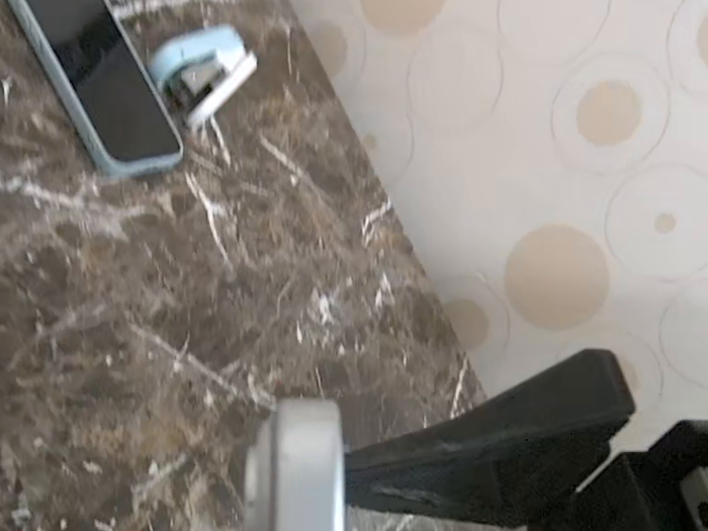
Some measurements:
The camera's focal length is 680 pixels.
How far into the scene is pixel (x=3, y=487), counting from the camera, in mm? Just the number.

271

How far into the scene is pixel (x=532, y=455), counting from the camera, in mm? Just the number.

183

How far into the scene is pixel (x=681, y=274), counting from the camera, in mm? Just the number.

686

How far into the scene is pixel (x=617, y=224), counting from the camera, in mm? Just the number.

704

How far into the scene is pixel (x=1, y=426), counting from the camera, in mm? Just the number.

283

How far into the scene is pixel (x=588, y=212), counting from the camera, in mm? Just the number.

714

